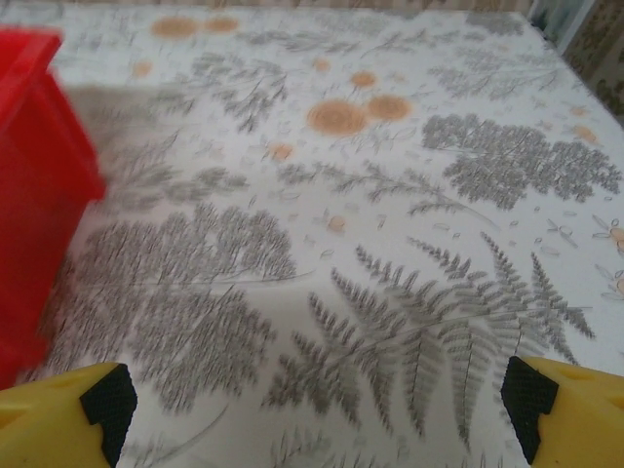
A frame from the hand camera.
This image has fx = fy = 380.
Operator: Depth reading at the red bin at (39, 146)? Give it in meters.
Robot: 0.155 metres.
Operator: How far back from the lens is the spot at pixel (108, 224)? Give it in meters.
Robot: 0.202 metres.
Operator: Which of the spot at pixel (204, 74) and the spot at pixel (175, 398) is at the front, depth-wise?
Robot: The spot at pixel (175, 398).
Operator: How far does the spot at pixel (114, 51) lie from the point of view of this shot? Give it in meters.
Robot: 0.302 metres.
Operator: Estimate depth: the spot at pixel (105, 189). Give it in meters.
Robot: 0.213 metres.
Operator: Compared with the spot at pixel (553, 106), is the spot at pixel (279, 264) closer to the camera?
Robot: Yes.
